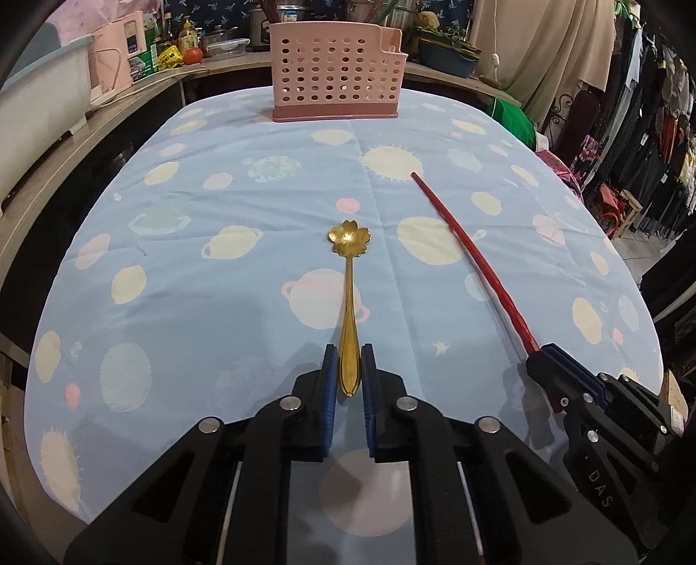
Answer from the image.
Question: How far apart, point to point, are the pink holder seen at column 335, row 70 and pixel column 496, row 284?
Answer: 31.6 cm.

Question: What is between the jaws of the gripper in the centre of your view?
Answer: A gold spoon's handle

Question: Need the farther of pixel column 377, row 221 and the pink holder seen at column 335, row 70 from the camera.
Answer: The pink holder seen at column 335, row 70.

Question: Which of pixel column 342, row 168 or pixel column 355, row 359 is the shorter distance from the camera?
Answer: Pixel column 355, row 359.

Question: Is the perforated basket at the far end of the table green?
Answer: No, it's pink

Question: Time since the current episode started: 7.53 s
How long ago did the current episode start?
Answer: 7.53 s

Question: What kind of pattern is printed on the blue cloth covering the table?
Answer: Planets and stars

